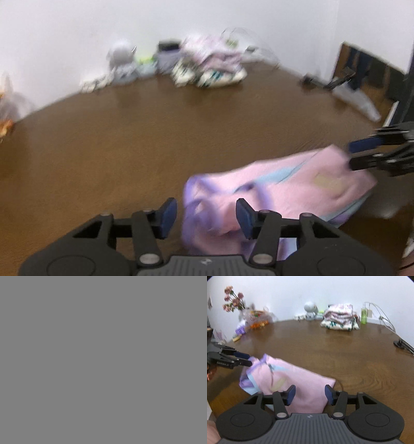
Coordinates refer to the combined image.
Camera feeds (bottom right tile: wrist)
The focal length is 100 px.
### Can you tell me which is farther away, the grey robot toy seen at (310, 311) or the green bottle seen at (363, 315)?
grey robot toy

### Guess how far the spot at (377, 403) is from the lens. I need it in meters. Leave out the unit.
0.062

### Where along the depth axis is the spot at (257, 358), counting from the camera (meters)? Leave out the unit.
0.337

